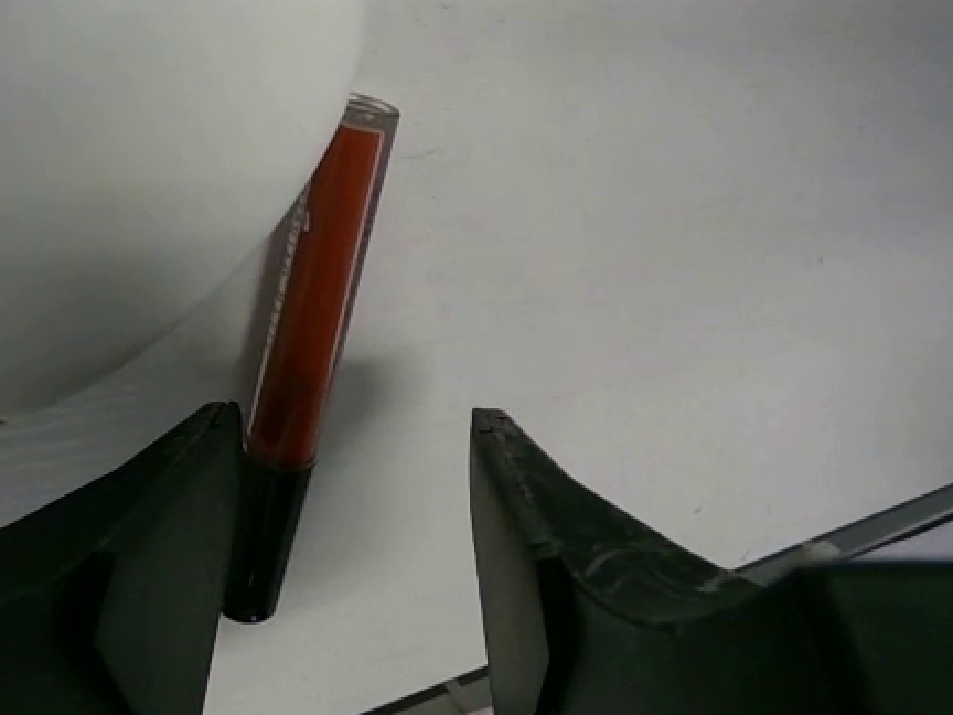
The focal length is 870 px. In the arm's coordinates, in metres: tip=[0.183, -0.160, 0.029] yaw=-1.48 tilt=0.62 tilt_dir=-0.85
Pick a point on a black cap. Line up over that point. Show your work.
Black cap: pixel (270, 541)
Spot straight below the gripper: (328, 399)
Gap right in the picture ≈ -0.013 m
Gap up in the picture ≈ -0.029 m
Picture right, in the arm's axes = (cos(yaw), sin(yaw)) = (cos(-1.48), sin(-1.48)) = (0.091, -0.996)
Picture up, in the arm's axes = (-sin(yaw), cos(yaw)) = (0.996, 0.091)
Move = gap right × picture right + gap up × picture up = -0.013 × (0.091, -0.996) + (-0.029) × (0.996, 0.091) = (-0.030, 0.010) m
New position = tip + move = (0.183, -0.160) + (-0.030, 0.010) = (0.153, -0.150) m
Length of the move = √((-0.030)² + 0.010²) = 0.032 m
Already lined up (within 0.02 m)? 0.032 ≥ 0.02, so no
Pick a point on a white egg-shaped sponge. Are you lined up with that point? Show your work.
White egg-shaped sponge: pixel (25, 122)
Spot straight below the gripper: (328, 399)
Gap right in the picture ≈ -0.043 m
Gap up in the picture ≈ 0.061 m
Picture right, in the arm's axes = (cos(yaw), sin(yaw)) = (cos(-1.48), sin(-1.48)) = (0.091, -0.996)
Picture up, in the arm's axes = (-sin(yaw), cos(yaw)) = (0.996, 0.091)
Move = gap right × picture right + gap up × picture up = -0.043 × (0.091, -0.996) + 0.061 × (0.996, 0.091) = (0.057, 0.048) m
New position = tip + move = (0.183, -0.160) + (0.057, 0.048) = (0.240, -0.112) m
Length of the move = √(0.057² + 0.048²) = 0.075 m
Lined up (within 0.02 m)? 0.075 ≥ 0.02, so no
